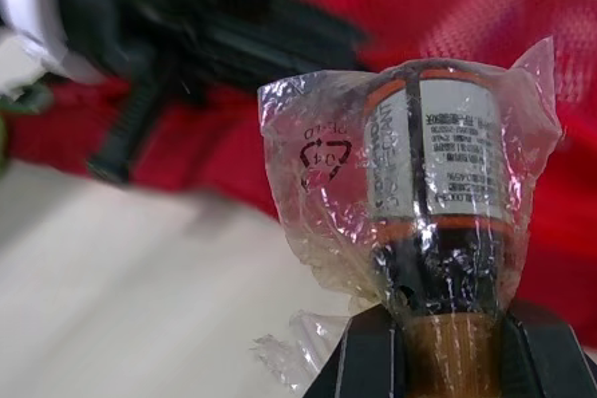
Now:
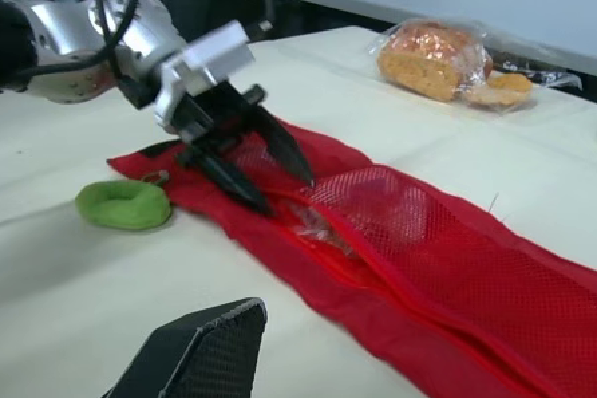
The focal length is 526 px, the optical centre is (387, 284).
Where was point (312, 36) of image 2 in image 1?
out of view
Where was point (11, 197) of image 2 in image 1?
out of view
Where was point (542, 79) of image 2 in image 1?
out of view
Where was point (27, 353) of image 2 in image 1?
out of view
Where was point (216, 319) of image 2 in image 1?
on the gripper
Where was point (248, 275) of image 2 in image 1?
[146, 234]
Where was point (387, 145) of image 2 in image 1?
out of view
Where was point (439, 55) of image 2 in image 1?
out of view
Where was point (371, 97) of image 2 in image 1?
out of view
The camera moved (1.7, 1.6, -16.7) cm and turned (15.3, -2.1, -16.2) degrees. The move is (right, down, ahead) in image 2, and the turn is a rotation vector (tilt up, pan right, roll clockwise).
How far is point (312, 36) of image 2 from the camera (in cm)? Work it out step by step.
Same point in image 1: out of view, so can't triangulate
Depth ≈ 85.0 cm
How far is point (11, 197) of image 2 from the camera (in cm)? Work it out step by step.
Same point in image 1: out of view, so can't triangulate
Depth ≈ 40.9 cm
